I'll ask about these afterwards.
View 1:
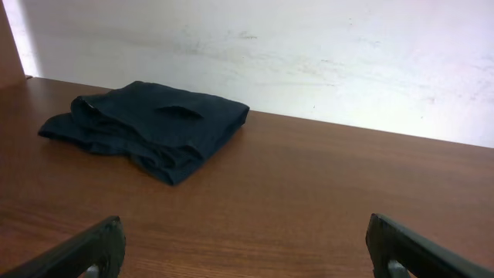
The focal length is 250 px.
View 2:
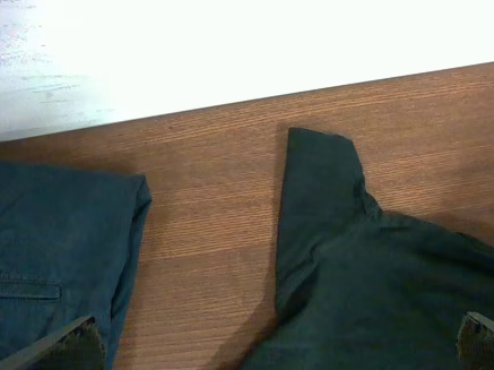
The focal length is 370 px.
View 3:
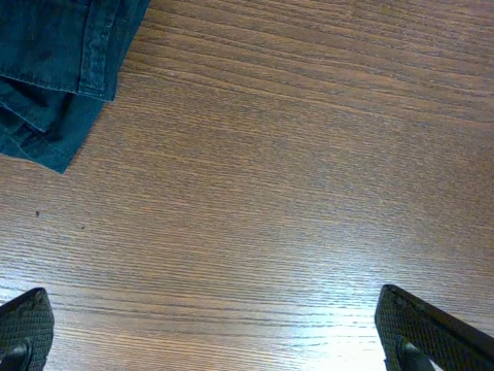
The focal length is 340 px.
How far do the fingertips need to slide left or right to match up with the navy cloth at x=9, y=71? 100 millimeters to the left
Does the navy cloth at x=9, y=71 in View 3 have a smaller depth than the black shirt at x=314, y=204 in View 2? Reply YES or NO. YES
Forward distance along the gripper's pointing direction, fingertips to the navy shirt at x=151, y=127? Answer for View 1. 306 millimeters
